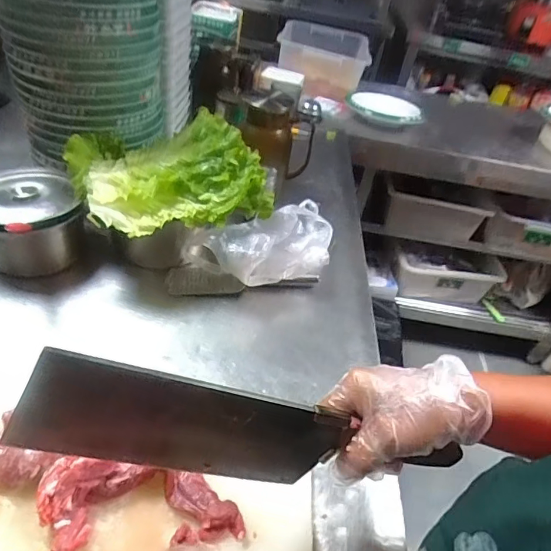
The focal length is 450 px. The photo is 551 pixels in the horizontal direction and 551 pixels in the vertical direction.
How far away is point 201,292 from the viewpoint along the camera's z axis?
635 mm

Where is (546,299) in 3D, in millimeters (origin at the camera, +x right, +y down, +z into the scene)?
(1081, 97, 1799)

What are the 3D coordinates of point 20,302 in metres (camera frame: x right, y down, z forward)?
(-0.334, 0.035, 0.591)

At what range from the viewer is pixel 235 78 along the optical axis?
1.13 m

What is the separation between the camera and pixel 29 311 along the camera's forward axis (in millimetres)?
580

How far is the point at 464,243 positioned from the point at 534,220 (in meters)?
0.26

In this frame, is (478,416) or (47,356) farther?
(478,416)

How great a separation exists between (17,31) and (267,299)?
1.731ft

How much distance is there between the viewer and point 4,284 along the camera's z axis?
0.61m

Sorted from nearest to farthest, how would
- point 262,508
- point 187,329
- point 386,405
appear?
point 386,405, point 262,508, point 187,329

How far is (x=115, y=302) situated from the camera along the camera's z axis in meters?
0.60

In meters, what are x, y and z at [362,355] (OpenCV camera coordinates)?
(0.112, 0.104, 0.583)

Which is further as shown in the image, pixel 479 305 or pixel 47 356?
pixel 479 305

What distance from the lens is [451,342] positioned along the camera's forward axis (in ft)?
5.78

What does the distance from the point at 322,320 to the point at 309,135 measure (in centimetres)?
51.8

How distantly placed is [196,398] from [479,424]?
19.4cm

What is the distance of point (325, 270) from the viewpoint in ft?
2.25

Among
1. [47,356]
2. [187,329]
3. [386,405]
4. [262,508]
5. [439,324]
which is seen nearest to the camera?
[47,356]

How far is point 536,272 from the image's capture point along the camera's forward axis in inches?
71.68

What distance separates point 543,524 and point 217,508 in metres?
0.27

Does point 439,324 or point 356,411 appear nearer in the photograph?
point 356,411

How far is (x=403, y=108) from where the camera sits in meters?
2.08

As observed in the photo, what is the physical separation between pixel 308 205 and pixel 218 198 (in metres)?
0.23
